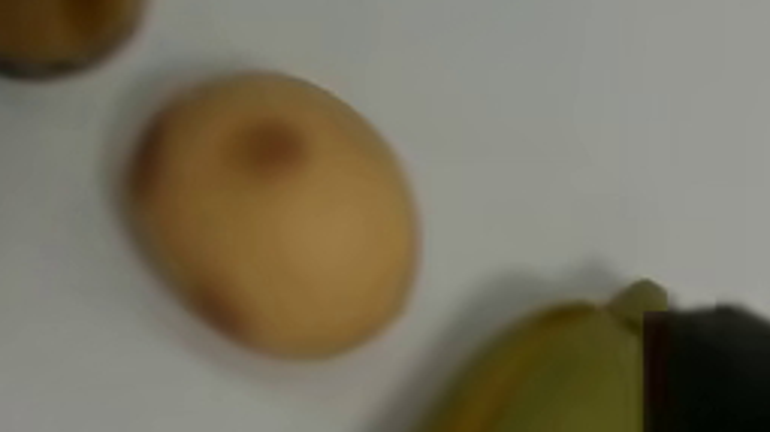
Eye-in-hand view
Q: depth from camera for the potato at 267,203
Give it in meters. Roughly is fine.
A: 0.41
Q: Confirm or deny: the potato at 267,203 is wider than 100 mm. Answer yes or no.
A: no
